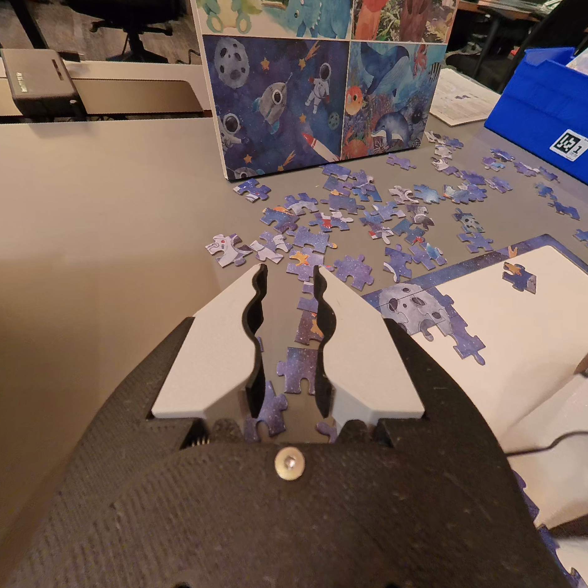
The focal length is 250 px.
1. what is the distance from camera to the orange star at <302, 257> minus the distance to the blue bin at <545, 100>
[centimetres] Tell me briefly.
Looks like -15.9 cm.
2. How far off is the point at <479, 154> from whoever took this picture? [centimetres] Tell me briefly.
Estimated at 39.8 cm.
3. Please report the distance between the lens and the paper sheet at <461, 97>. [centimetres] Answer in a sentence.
I'd estimate 53.1 cm.
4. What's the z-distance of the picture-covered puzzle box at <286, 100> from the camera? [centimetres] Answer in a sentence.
That's 25.2 cm.
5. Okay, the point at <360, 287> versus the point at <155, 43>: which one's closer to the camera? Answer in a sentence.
I'd say the point at <360, 287>.
